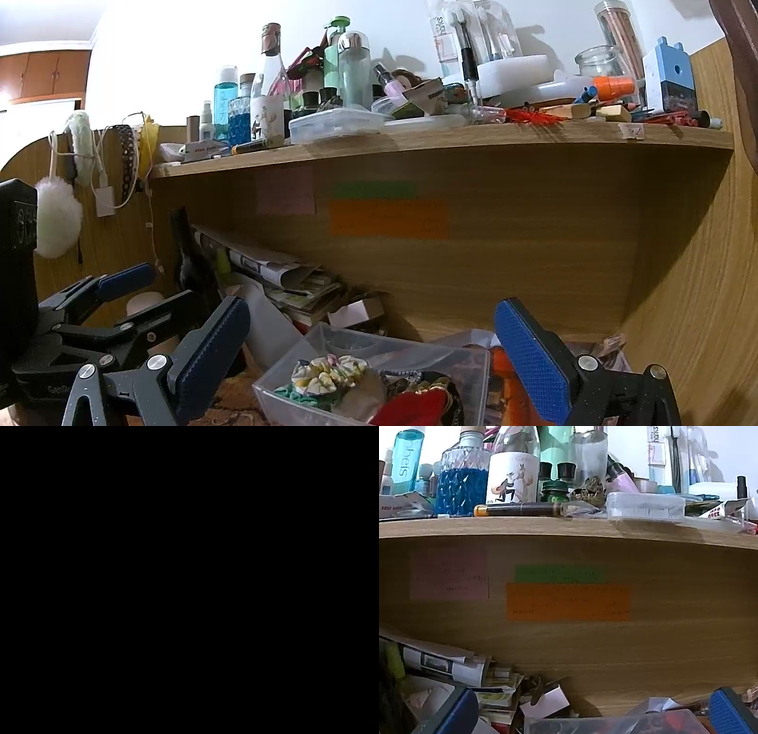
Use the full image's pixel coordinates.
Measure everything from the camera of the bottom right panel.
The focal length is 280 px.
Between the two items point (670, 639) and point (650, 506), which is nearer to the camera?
point (650, 506)

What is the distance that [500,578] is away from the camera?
1.461 feet

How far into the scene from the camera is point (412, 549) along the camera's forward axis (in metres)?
0.426

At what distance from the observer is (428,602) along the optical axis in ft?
1.443

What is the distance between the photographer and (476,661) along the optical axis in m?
0.355

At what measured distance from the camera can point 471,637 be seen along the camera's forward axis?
0.453 meters

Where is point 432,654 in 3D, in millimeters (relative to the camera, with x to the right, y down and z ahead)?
(-176, 91, 318)

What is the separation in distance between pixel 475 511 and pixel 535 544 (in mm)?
213

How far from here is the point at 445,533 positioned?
8.71 inches

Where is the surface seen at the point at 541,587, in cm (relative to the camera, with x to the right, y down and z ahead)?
(-4.4, 1.2, 45.2)

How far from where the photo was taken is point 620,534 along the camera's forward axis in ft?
0.759

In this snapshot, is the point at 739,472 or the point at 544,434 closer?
the point at 544,434

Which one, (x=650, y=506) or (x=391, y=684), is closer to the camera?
(x=650, y=506)

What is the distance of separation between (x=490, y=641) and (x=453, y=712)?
389mm

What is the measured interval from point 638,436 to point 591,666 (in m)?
0.422

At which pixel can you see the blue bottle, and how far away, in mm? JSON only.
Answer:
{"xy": [407, 454], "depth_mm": 302}

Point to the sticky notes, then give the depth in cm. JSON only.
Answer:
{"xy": [568, 602], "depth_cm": 45.7}

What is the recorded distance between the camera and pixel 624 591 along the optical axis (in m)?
0.461

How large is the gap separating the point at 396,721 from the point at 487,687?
144 mm
